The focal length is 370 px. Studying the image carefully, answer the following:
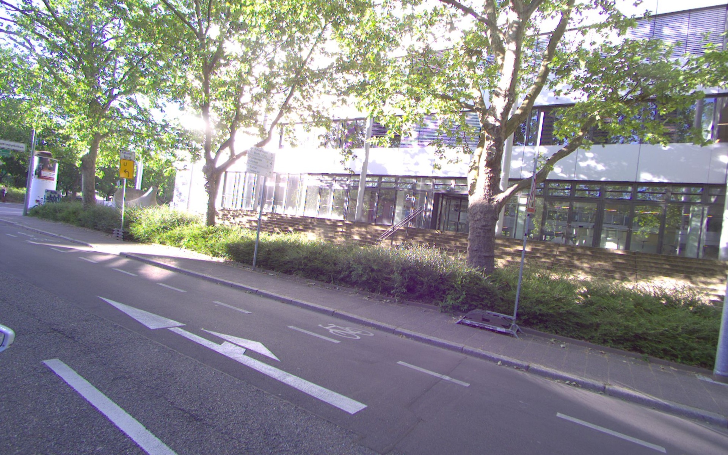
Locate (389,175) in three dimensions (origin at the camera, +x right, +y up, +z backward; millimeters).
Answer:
(1531, 3839, -23970)

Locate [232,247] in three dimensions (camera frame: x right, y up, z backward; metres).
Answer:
(-4.36, -0.32, -12.25)

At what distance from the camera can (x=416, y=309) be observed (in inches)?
331

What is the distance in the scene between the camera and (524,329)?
740cm

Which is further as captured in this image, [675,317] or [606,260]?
[606,260]

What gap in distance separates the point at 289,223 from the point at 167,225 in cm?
765

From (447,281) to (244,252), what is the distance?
6.75m

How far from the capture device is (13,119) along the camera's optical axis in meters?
37.7

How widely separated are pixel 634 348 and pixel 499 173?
424cm

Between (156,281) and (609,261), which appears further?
(609,261)

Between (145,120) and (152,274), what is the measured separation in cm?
1535

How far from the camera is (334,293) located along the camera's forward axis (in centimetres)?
938

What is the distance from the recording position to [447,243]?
54.0 feet

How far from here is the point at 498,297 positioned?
312 inches

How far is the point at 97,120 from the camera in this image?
17670mm

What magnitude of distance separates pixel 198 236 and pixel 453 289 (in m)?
9.39

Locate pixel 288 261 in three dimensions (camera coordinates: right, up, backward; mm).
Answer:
(-2229, -660, -10837)

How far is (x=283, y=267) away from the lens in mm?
11059

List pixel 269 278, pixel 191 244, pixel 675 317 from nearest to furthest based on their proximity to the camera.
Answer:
pixel 675 317
pixel 269 278
pixel 191 244

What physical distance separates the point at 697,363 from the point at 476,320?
139 inches

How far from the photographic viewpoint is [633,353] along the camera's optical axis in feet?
21.4

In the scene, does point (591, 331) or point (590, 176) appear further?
point (590, 176)

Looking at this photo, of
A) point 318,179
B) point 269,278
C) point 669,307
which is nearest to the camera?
point 669,307
